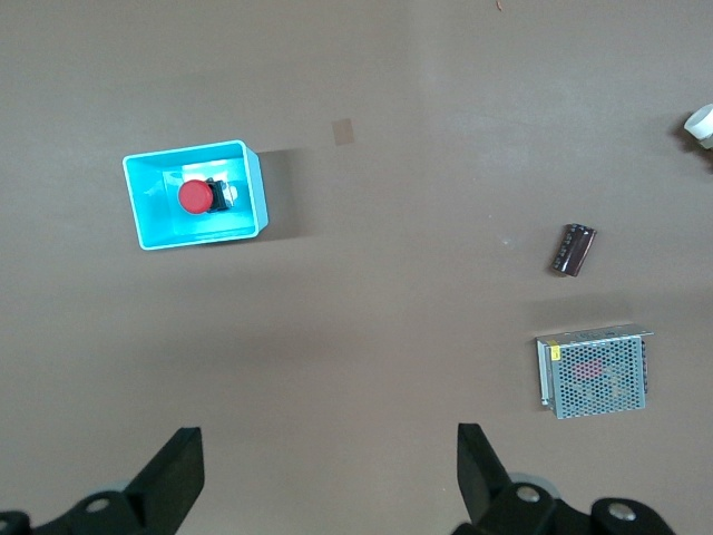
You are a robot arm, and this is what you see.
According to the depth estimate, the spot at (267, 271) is 57 centimetres from the camera.
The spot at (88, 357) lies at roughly 61 centimetres from the camera.
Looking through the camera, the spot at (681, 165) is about 52 centimetres away.
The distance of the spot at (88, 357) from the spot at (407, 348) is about 45 centimetres.
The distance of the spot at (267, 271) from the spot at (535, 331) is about 36 centimetres.
